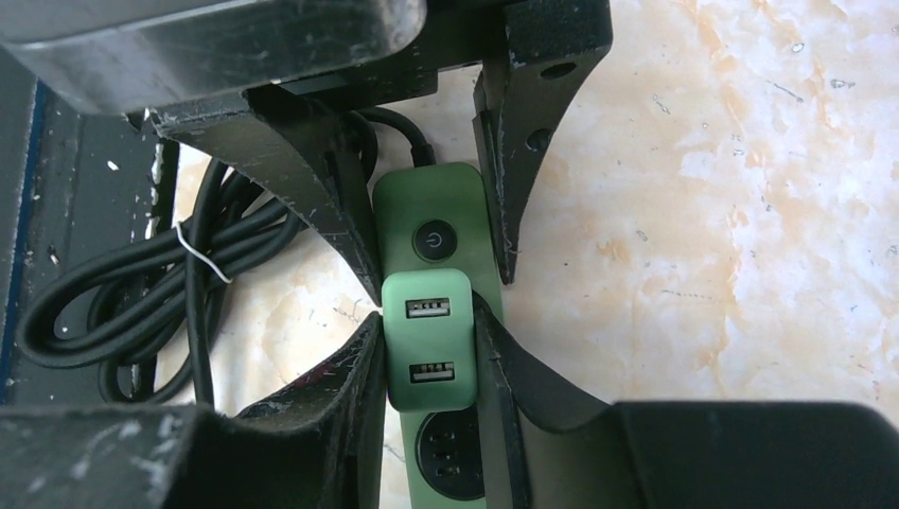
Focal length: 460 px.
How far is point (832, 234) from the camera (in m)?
0.201
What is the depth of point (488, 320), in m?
0.131
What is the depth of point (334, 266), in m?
0.211
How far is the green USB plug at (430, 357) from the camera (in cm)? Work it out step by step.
True size ≈ 3.9 cm
Endpoints: (425, 270), (434, 411)
Size in pixels = sqrt((434 - 425)^2 + (411 - 270)^2) = 141 px
Distance = focal length * true size / size in pixels = 460 * 3.9 / 141 = 12.7 cm
